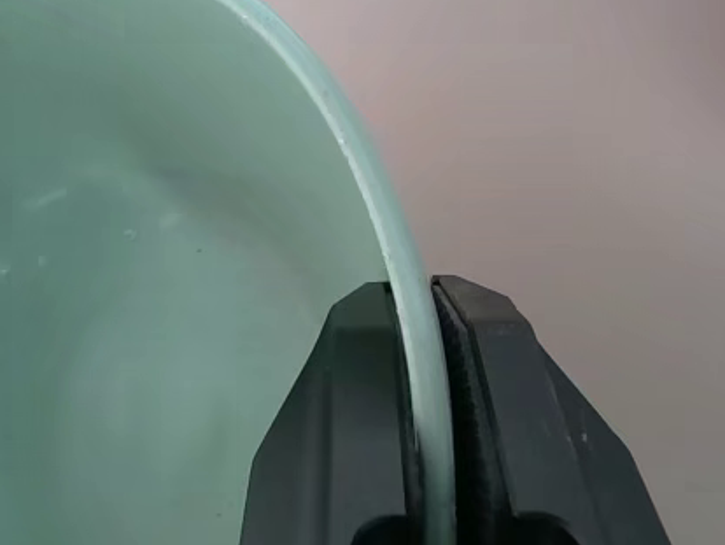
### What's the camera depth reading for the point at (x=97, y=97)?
4.5 in

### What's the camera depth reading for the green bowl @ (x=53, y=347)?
5.5 in

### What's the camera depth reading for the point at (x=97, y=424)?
5.3 in

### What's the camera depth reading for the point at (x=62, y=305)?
5.4 in

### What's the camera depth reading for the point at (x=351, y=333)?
2.8 in

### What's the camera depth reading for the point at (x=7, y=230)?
5.4 in

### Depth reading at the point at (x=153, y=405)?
5.2 in

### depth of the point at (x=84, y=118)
4.7 in

